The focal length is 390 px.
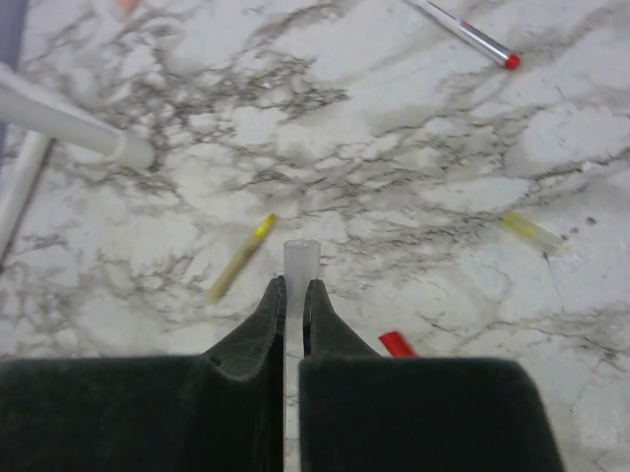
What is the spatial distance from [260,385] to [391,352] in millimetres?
255

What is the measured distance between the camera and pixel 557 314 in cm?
25.5

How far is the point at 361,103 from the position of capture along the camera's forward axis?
1.089 feet

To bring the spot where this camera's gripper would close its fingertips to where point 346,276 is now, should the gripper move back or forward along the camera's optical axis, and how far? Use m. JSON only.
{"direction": "forward", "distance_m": 0.171}

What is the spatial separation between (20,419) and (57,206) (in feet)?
1.86

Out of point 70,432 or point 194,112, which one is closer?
point 70,432

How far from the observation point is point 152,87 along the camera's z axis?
0.45 meters

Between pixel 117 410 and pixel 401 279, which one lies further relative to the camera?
pixel 401 279

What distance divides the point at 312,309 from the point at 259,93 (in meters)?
0.32

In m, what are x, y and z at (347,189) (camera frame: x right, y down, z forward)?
(0.025, -0.042, 0.329)

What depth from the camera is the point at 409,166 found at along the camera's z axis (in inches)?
12.14

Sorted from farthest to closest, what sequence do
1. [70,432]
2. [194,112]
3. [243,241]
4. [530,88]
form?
1. [194,112]
2. [243,241]
3. [530,88]
4. [70,432]

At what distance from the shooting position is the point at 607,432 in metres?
0.24

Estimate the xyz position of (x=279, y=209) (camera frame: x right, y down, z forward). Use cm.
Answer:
(-3.6, -2.7, 35.5)

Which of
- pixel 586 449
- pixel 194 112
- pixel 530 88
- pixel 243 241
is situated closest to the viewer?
pixel 586 449

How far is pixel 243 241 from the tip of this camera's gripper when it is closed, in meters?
0.23

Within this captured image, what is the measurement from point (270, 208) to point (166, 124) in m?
0.17

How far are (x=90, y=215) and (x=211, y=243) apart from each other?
0.637ft

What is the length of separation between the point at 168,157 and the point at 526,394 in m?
0.44

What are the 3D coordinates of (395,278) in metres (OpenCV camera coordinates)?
(0.060, 0.031, 0.303)

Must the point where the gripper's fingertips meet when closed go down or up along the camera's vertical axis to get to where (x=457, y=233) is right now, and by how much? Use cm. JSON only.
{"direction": "up", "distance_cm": 2.3}

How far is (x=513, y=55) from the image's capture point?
0.28 m

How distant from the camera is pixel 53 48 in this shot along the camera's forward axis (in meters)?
0.54

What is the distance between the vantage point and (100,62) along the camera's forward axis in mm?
495

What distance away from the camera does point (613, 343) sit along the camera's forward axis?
0.24m

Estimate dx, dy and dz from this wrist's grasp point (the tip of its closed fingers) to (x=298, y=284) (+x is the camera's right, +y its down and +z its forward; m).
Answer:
(-0.001, -0.004, -0.014)

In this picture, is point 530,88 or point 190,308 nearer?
point 530,88
